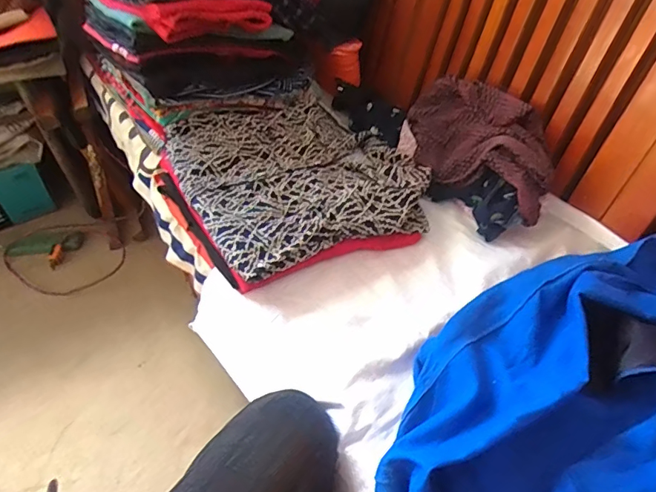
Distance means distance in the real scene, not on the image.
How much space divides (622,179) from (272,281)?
0.492 metres

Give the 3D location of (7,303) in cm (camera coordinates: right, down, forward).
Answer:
(-69.7, 12.6, 103.6)

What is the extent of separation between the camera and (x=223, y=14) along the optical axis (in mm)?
693

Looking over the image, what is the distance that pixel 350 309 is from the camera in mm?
585

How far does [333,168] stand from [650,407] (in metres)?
0.479

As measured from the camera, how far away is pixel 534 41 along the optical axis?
2.346ft

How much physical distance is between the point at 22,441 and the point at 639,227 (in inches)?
41.25

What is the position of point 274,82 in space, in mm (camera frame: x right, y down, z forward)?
(-93, -285, 822)

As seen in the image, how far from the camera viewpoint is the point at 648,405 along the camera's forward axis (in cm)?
48.2

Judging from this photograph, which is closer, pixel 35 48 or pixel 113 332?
pixel 35 48

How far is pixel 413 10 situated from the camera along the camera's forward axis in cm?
86.8

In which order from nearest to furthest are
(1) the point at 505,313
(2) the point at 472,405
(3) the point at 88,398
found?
(2) the point at 472,405
(1) the point at 505,313
(3) the point at 88,398

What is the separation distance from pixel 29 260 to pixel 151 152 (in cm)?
54.8

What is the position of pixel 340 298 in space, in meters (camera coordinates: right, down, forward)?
(0.016, 0.066, 0.596)

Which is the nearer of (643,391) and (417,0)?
(643,391)

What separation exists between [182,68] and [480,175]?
471 millimetres

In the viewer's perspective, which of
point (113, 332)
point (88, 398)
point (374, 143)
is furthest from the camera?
point (113, 332)

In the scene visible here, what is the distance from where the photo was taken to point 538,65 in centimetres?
71.5

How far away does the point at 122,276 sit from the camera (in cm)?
108.1

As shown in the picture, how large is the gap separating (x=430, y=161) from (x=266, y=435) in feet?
1.610

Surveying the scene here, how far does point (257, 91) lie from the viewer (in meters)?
0.816

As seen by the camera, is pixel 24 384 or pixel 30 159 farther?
pixel 30 159

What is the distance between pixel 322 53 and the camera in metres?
0.981
